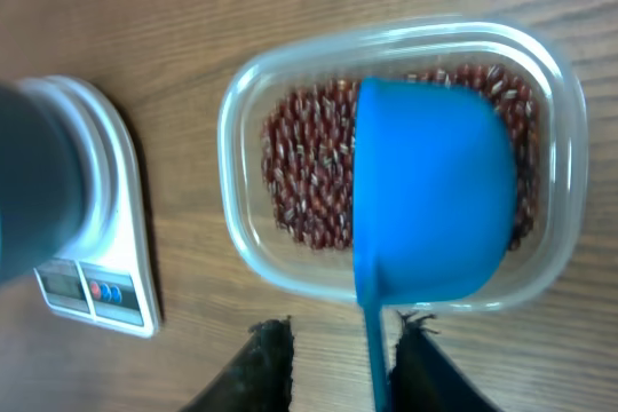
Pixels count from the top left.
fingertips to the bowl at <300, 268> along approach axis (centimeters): 8.6
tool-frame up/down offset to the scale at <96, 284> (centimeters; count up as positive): -13.3
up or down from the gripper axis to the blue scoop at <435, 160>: up
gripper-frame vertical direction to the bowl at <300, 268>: down
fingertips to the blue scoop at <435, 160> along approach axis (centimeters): 3.9
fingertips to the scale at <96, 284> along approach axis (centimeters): 20.0
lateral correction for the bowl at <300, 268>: left
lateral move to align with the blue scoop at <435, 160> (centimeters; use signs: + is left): -2.7
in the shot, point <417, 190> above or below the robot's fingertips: above
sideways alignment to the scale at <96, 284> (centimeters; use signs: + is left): 23.1
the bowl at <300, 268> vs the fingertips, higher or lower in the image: higher
